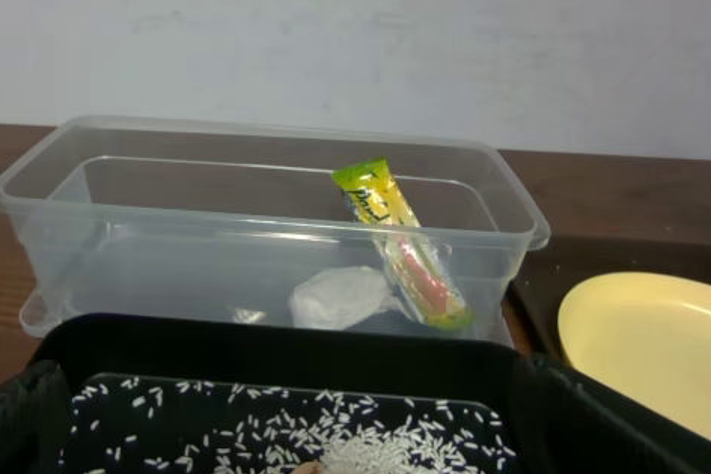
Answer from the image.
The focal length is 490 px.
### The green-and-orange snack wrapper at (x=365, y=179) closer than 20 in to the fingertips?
yep

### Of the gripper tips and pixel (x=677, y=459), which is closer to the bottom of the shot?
pixel (x=677, y=459)

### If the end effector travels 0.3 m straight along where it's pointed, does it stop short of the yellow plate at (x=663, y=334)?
nope

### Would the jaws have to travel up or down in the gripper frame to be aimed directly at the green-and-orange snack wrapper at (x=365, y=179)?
down

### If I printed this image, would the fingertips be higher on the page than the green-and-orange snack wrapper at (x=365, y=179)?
nope

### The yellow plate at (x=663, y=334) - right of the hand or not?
yep

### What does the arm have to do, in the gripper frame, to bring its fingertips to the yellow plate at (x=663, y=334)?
right by 10.2 in, down by 6.0 in, forward by 7.5 in

